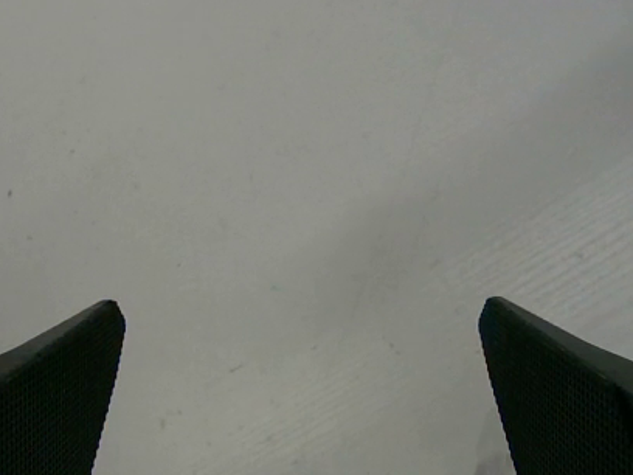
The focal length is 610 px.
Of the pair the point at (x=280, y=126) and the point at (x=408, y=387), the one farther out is the point at (x=280, y=126).
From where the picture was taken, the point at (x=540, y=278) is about 0.292 metres away.
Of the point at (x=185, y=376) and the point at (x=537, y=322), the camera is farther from the point at (x=185, y=376).
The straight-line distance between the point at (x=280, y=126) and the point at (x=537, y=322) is 0.271 metres.
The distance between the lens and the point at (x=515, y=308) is 0.137 metres.
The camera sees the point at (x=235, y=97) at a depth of 0.393 metres.
